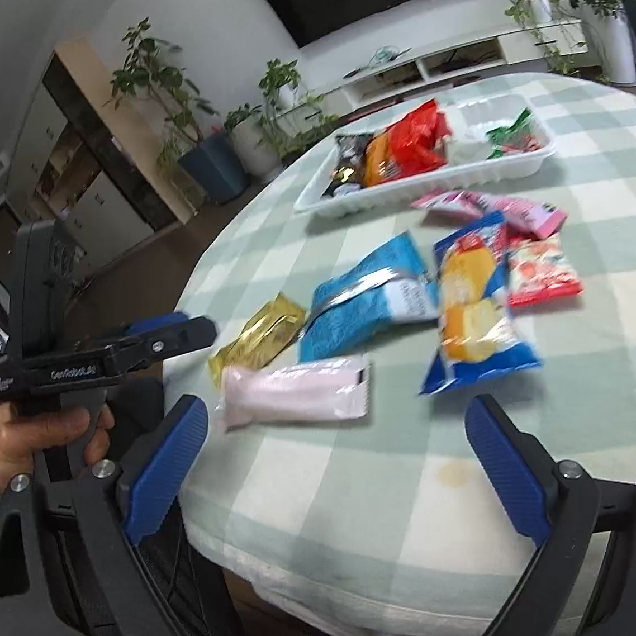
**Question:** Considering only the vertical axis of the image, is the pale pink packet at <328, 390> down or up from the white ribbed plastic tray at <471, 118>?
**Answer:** Down

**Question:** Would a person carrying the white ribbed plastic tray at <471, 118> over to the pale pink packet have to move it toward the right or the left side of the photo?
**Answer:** Left

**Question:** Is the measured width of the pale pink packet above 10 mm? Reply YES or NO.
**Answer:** YES

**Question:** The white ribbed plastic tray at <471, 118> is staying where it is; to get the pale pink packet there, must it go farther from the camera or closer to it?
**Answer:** Farther

